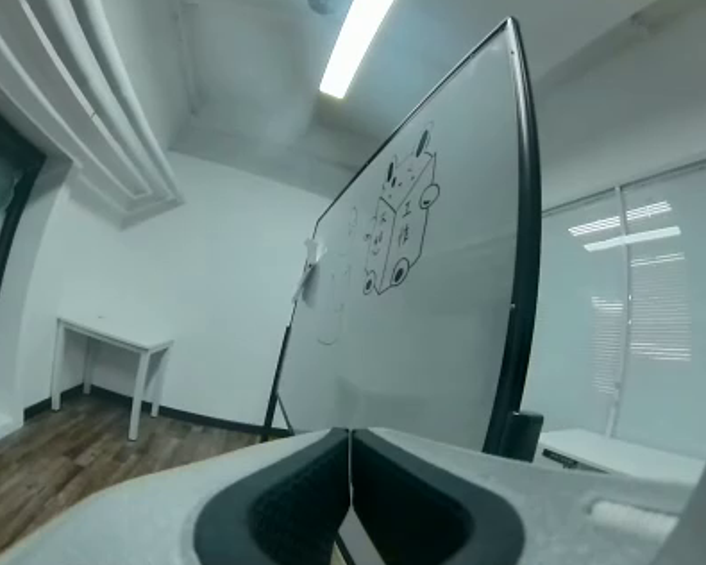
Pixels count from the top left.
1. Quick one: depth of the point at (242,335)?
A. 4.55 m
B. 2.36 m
B.
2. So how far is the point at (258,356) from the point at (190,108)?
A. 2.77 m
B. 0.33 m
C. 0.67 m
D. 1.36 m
A.
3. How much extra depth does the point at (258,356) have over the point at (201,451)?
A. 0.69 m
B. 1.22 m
A.
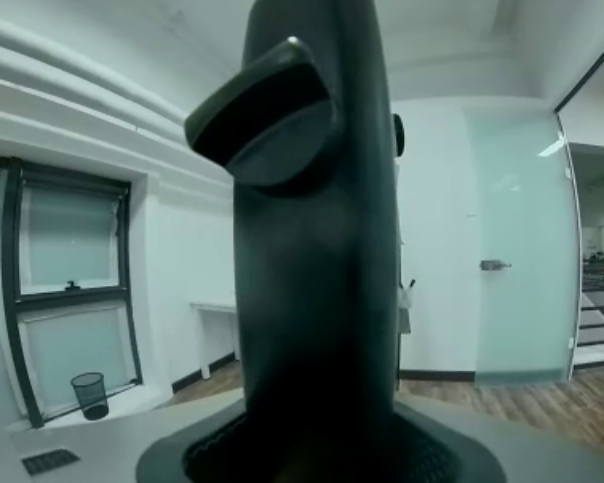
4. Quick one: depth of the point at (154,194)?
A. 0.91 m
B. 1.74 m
B.
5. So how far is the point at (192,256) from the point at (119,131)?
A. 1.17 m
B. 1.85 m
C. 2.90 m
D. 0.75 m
A.
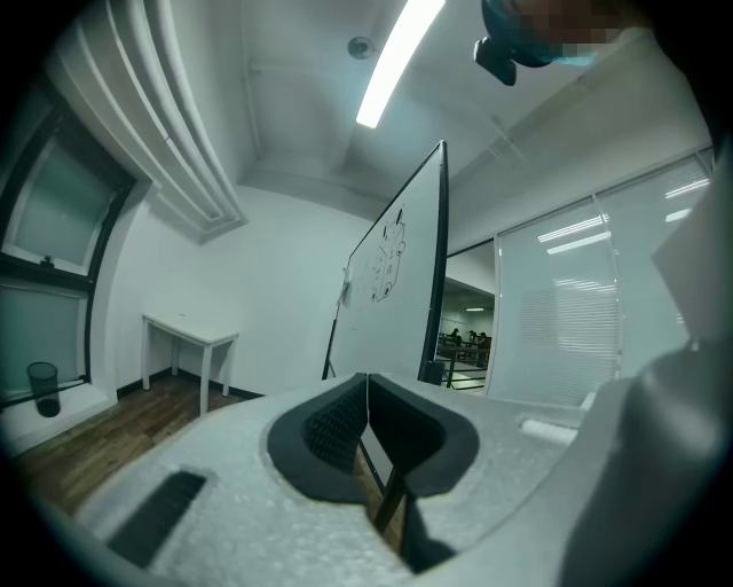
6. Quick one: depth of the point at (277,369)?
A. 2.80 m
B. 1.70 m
B.
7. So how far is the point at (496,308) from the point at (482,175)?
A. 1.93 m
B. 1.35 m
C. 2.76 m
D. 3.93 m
A.
